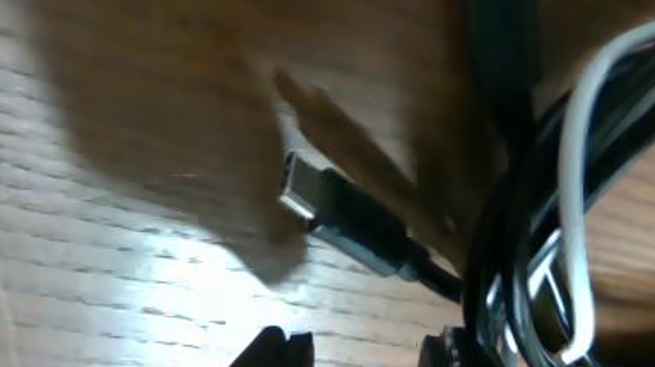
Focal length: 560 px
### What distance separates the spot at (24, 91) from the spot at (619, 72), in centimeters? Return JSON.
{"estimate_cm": 8.6}

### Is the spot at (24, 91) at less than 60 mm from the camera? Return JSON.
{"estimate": false}

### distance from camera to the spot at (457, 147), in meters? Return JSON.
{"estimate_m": 0.095}

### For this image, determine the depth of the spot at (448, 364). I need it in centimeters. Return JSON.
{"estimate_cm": 8.4}

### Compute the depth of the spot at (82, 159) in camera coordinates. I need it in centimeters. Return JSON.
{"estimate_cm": 8.6}

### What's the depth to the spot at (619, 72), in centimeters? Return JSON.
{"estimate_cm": 8.0}

